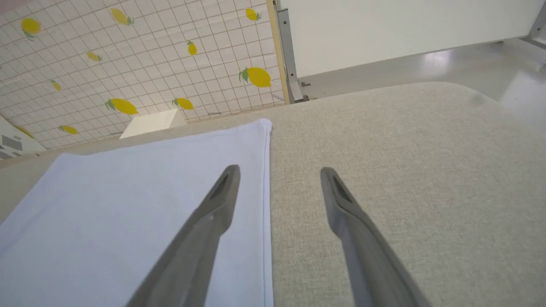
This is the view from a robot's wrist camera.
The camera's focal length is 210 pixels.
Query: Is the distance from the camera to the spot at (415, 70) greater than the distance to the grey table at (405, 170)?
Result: Yes.
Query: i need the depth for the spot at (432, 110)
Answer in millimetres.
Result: Estimated at 302 mm.
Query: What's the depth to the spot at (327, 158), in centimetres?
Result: About 26.2 cm.
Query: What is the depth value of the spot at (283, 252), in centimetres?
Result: 19.0 cm, roughly.
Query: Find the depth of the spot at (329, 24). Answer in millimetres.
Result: About 878 mm.
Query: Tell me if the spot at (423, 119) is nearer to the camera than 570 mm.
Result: Yes.
